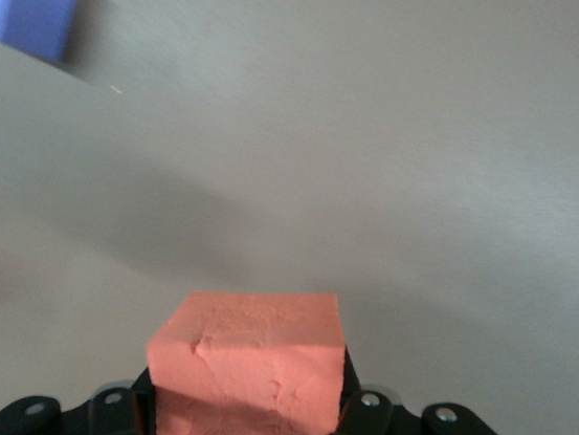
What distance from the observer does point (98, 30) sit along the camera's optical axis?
0.961 ft

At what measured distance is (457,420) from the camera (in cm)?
10.3

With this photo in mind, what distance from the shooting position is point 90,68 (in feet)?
0.978

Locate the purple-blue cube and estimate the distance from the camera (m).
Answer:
[14,9], 0.247 m

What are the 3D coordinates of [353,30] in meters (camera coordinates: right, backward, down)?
(0.044, -0.280, -0.128)

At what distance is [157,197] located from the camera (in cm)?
31.2

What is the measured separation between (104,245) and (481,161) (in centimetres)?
29.3

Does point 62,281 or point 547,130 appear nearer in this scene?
point 547,130

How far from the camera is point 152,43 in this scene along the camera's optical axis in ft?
0.957

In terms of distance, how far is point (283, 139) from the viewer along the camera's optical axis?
297mm

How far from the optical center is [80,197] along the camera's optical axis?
31.7 cm

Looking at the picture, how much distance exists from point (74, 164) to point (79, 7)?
114 mm

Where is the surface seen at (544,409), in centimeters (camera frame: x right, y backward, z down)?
(20.0, -31.7, 15.0)

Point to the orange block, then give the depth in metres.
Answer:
[249, 371], 0.119 metres

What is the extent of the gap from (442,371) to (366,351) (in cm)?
6.1

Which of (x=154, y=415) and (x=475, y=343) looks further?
(x=475, y=343)

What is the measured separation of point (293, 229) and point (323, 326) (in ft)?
0.570

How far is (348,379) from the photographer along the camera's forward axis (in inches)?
5.04
